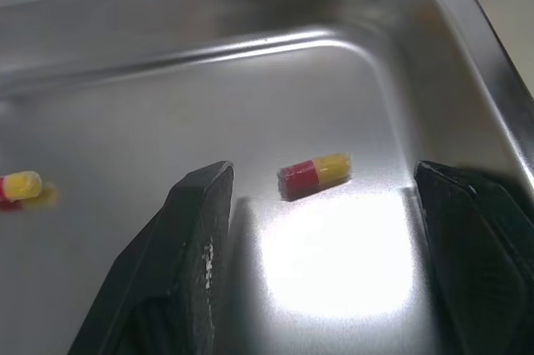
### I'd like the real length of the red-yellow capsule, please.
2.3 centimeters

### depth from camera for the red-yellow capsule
11.4 centimeters

